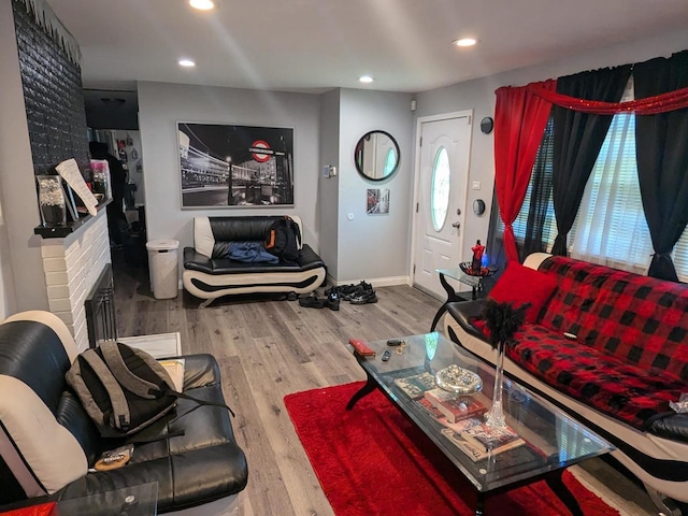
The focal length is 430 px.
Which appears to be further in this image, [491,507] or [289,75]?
[289,75]

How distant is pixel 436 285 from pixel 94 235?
11.7 feet

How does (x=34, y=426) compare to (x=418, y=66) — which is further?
(x=418, y=66)

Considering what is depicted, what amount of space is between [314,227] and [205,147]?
1689 mm

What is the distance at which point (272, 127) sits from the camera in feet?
17.5

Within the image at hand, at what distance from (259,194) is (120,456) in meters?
4.12

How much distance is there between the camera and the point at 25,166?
80.4 inches

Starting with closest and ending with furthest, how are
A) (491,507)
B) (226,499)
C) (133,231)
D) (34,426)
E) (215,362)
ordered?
(34,426)
(226,499)
(491,507)
(215,362)
(133,231)

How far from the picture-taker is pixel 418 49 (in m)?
3.16

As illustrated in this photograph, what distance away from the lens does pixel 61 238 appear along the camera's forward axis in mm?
2166

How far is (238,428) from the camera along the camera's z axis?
2.57 m

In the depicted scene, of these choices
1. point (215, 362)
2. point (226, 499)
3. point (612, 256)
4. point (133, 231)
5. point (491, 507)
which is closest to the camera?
point (226, 499)

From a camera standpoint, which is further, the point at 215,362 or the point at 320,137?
the point at 320,137

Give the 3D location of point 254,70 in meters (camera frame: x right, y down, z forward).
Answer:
(-0.84, -1.76, 4.01)

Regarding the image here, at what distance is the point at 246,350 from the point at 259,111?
3070 millimetres

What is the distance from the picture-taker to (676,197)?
259cm

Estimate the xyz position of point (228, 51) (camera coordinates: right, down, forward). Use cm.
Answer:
(-89, -160, 329)

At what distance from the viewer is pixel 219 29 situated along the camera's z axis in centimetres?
274

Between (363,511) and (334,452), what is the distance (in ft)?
1.43

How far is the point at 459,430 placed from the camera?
76.9 inches

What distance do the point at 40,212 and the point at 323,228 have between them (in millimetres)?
3822

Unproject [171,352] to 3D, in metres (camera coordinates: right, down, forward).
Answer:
(-1.40, 0.76, 3.46)

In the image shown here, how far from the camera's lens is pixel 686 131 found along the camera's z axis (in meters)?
2.52
